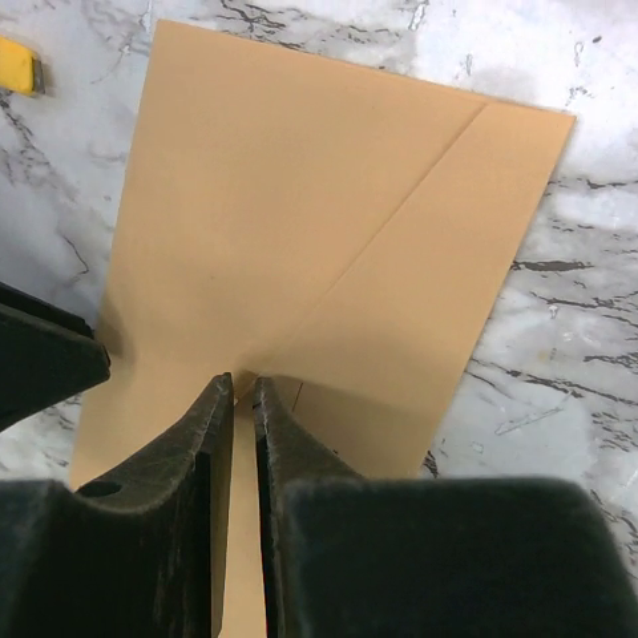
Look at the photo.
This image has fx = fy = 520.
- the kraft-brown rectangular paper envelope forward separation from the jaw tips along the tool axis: 1 inch
